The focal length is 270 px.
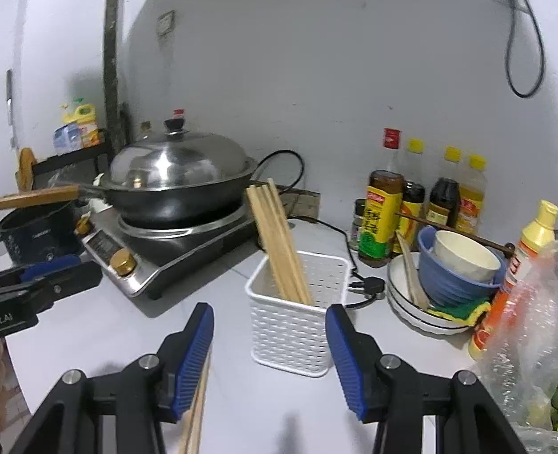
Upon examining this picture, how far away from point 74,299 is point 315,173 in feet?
1.968

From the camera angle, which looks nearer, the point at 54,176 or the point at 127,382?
the point at 127,382

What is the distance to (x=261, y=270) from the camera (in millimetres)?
306

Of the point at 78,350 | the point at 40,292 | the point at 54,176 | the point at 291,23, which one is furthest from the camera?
the point at 54,176

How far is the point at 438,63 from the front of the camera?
402 millimetres

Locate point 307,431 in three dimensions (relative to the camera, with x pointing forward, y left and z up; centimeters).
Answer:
(22.8, -3.3, -21.5)

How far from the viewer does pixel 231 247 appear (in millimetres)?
539

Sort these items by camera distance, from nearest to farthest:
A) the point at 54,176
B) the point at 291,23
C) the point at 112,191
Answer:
1. the point at 112,191
2. the point at 291,23
3. the point at 54,176

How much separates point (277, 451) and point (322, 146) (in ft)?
1.955

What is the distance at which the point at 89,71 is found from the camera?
2.842 feet

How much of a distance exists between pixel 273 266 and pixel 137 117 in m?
1.018

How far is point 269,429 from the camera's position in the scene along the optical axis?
0.230 m

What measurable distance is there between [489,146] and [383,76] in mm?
262

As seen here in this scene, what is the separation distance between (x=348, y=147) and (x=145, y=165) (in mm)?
425

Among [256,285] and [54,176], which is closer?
[256,285]

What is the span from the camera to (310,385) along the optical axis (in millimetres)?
284

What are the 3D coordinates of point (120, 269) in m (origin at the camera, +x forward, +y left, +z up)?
(0.347, 0.232, -0.061)

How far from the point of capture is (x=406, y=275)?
0.432 meters

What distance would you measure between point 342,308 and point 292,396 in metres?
0.220

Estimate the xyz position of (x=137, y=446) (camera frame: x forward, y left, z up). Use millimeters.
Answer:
(42, 33, -52)

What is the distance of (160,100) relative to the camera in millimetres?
864

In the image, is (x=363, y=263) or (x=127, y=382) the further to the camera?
(x=363, y=263)

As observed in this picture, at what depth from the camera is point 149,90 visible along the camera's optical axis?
2.884ft
